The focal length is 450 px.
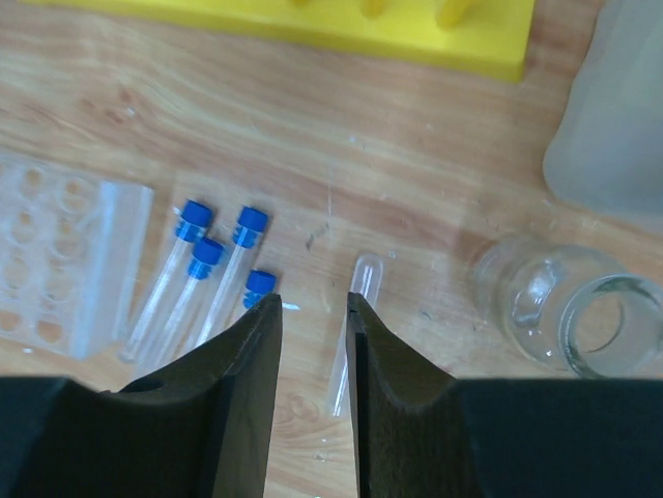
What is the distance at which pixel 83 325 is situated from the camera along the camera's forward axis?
216 mm

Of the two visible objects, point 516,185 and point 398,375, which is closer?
point 398,375

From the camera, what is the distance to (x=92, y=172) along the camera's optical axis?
0.693 feet

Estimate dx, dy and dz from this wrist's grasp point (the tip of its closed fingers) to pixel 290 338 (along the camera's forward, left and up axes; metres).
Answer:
(0.065, 0.014, -0.024)

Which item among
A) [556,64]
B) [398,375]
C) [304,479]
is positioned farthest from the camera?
[304,479]

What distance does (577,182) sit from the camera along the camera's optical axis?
15.8 cm

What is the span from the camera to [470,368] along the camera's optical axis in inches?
8.33

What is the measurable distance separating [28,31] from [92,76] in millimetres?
37

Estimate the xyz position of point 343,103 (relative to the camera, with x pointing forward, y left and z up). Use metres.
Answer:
(0.203, -0.006, 0.067)

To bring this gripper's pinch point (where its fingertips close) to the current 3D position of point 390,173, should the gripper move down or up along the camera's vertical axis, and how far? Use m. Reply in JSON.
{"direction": "up", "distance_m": 0.053}

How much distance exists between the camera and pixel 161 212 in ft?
0.693

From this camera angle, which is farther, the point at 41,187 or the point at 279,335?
the point at 41,187

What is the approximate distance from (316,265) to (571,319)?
0.369 ft

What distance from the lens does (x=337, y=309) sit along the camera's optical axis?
212mm

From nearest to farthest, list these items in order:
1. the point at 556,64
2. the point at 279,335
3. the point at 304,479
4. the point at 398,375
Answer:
the point at 398,375 → the point at 279,335 → the point at 556,64 → the point at 304,479

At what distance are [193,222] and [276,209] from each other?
1.49 inches

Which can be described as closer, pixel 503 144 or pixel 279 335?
pixel 279 335

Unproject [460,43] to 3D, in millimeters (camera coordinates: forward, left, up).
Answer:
(186, -54, 87)

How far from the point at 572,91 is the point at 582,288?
0.104 metres

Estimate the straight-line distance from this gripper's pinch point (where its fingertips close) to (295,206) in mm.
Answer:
71

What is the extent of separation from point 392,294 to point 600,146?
0.105 metres

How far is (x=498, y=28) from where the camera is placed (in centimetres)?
18.5

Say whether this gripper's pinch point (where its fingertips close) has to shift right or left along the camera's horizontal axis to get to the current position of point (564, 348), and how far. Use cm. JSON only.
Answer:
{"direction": "right", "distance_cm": 7.4}

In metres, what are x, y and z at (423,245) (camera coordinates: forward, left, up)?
(0.207, -0.043, 0.002)

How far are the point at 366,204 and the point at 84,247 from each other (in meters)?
0.136

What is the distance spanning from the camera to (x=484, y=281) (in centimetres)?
20.6

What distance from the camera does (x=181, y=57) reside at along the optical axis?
20.5cm
